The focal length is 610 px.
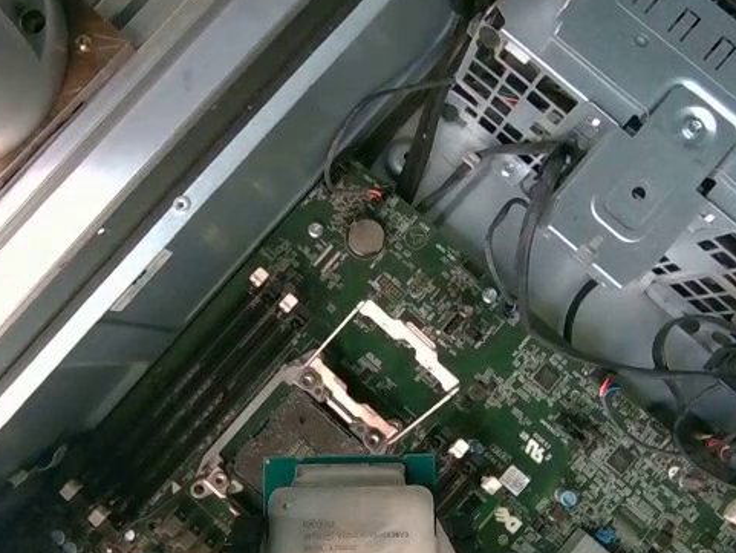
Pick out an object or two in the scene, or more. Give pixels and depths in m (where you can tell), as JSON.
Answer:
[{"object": "thin metal window-frame cpu cover", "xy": [409, 336]}, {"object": "socket", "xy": [291, 441], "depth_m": 0.316}, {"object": "green board", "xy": [551, 391], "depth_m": 0.331}]

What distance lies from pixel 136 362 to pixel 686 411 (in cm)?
28.6

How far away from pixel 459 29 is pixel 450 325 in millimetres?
154

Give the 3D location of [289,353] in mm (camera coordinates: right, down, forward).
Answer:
(-42, 41, 324)

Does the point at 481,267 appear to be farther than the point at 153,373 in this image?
Yes

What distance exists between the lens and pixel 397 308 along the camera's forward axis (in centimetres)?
33.2

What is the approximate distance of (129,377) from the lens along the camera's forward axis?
31.4cm

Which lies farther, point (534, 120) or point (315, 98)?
point (534, 120)

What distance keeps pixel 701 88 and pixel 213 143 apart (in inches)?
8.19

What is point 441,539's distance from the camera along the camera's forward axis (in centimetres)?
14.6

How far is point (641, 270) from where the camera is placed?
25.8cm

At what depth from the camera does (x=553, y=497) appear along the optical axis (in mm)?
324

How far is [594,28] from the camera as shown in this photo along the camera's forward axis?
0.882 feet

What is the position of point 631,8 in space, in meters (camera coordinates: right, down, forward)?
(0.111, -0.113, 0.271)

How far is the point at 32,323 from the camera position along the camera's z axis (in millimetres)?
173

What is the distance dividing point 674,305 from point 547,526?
14.5 cm

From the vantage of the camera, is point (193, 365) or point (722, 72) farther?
point (193, 365)

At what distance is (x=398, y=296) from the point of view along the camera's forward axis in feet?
1.089
